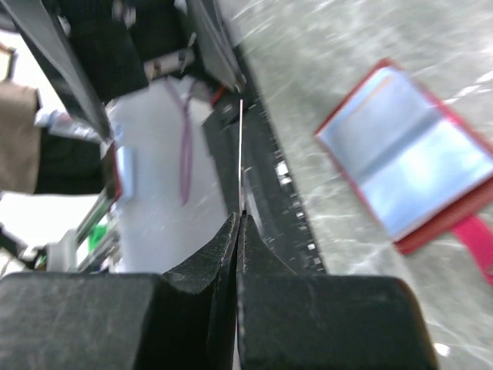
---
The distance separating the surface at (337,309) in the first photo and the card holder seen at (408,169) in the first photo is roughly 258 millimetres.
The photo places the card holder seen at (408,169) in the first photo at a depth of 256 millimetres.
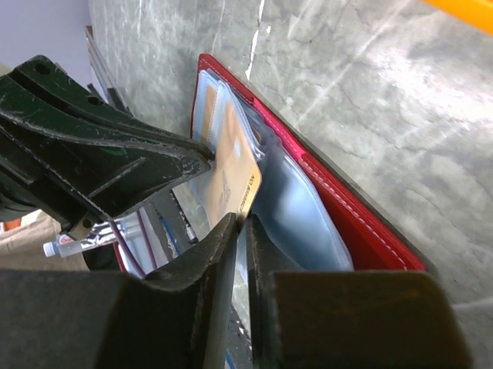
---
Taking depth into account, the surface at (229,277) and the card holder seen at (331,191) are 57 millimetres apart.
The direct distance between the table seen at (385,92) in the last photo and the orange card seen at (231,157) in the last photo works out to 82 millimetres.
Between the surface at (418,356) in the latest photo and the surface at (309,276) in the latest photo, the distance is 12 millimetres.
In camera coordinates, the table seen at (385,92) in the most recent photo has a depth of 88 millimetres.
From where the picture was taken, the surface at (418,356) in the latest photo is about 29 millimetres away.
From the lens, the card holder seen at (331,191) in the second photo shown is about 108 millimetres away.
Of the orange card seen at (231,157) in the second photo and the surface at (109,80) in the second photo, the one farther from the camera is the surface at (109,80) in the second photo.
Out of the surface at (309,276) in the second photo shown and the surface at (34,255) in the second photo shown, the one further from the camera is the surface at (34,255) in the second photo shown.
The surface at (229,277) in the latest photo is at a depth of 129 millimetres.
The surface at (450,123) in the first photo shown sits 246 millimetres from the camera.
